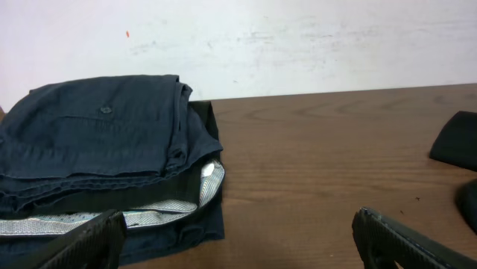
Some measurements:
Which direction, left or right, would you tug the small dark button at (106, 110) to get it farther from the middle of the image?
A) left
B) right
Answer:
A) left
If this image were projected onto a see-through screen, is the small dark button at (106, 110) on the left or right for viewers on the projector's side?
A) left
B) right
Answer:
A) left
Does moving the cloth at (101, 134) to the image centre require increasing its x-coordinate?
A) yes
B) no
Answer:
A) yes
